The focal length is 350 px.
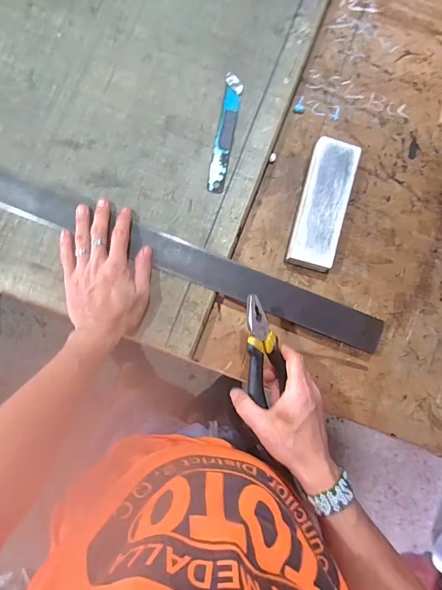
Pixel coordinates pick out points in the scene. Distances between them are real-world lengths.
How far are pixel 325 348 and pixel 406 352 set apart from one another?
0.120 metres

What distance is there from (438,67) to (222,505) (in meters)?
0.676

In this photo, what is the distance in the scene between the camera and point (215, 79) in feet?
1.636

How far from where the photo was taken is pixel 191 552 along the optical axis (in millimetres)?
226

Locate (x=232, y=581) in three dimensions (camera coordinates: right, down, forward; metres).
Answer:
(0.007, 0.167, 0.207)

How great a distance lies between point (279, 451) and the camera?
0.384 metres

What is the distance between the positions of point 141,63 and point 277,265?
0.339m

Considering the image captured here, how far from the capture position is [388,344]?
516 mm

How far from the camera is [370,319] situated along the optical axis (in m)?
0.494

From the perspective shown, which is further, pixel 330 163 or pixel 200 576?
pixel 330 163

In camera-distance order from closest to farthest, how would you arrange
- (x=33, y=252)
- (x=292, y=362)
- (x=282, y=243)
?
(x=292, y=362), (x=33, y=252), (x=282, y=243)

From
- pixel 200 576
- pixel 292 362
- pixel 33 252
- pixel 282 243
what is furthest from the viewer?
pixel 282 243

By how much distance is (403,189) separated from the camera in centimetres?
53.6

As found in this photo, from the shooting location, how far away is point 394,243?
529 mm

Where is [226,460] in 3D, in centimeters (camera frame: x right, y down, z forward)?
(0.6, 16.6, 35.7)

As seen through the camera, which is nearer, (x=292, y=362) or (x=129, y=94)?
(x=292, y=362)

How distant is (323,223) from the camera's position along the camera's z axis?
1.611 ft

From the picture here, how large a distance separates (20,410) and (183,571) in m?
0.203

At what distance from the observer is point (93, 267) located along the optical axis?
0.436 meters

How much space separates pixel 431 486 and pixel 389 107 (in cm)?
135.7

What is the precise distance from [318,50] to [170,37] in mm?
224

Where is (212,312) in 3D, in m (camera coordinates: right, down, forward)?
(-0.012, 0.025, 0.502)
